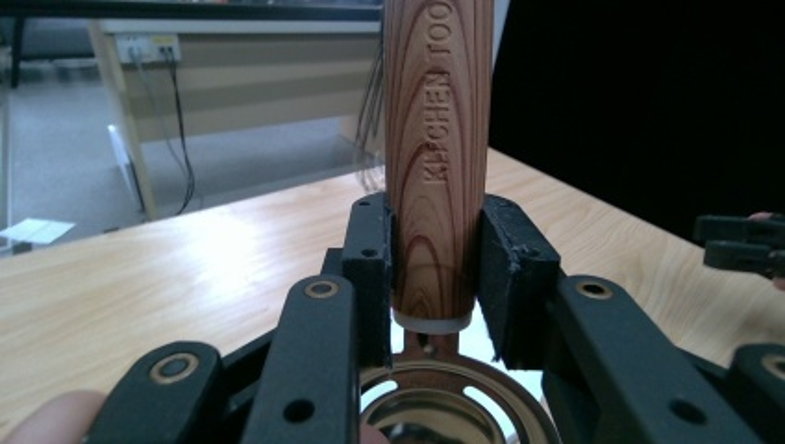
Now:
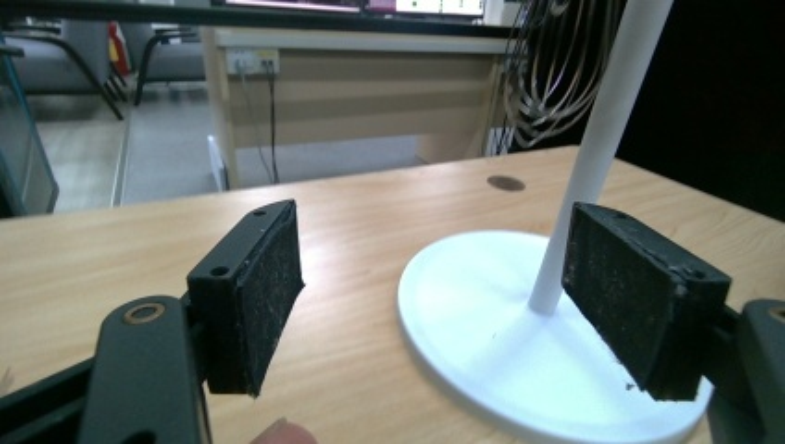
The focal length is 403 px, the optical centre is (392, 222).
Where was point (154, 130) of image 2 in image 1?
[41, 118]
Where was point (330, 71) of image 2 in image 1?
[238, 55]
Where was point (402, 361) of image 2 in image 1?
hidden
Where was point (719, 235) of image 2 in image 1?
[581, 233]
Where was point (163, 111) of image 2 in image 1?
[51, 94]
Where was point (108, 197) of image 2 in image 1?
out of view
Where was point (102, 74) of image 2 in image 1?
out of view
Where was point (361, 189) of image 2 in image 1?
[263, 214]
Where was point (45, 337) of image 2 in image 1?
out of view
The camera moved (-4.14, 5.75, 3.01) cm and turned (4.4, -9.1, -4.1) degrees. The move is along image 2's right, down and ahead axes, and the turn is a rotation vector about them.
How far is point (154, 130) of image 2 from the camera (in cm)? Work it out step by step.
Match in image 1: (41, 118)
Lens distortion: small
Without the rotation = (41, 118) rotated by (-4.4, 9.1, 4.1) degrees = (151, 140)
Shift in y = 140 − 130 = 10 px
Pixels from centre = 140 − 222 = -82 px
Depth = (focal length × move down − pixels from centre × move ahead) ÷ shift = (403 × 5.75 − (-82) × 3.01) ÷ 10 = (2317.25 − (-246.82)) ÷ 10 = 2564.07 ÷ 10 = 256.4 cm
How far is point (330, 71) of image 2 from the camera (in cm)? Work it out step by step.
Match in image 1: (238, 55)
Lens distortion: small
Without the rotation = (238, 55) rotated by (-4.4, 9.1, 4.1) degrees = (321, 89)
Shift in y = 89 − 71 = 18 px
Pixels from centre = 89 − 222 = -133 px
Depth = (focal length × move down − pixels from centre × move ahead) ÷ shift = (403 × 5.75 − (-133) × 3.01) ÷ 18 = (2317.25 − (-400.33)) ÷ 18 = 2717.58 ÷ 18 = 151.0 cm
